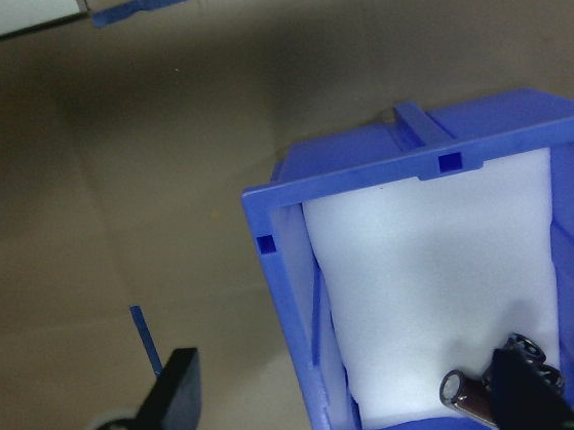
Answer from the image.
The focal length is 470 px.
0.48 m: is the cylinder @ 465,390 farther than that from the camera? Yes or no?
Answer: No.
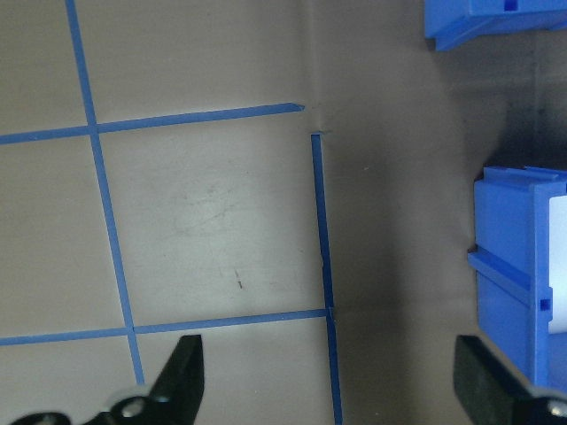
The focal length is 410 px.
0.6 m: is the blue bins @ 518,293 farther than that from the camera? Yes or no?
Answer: No.
